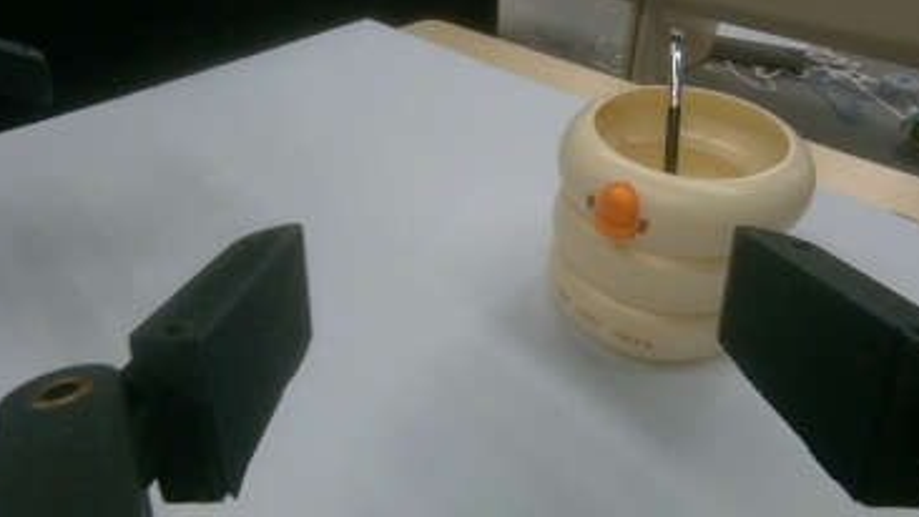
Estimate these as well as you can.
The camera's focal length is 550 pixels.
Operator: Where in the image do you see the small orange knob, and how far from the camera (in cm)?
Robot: (616, 209), 20.4 centimeters
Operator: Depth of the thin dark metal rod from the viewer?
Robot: Approximately 25.1 centimeters
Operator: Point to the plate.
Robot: Plate not visible
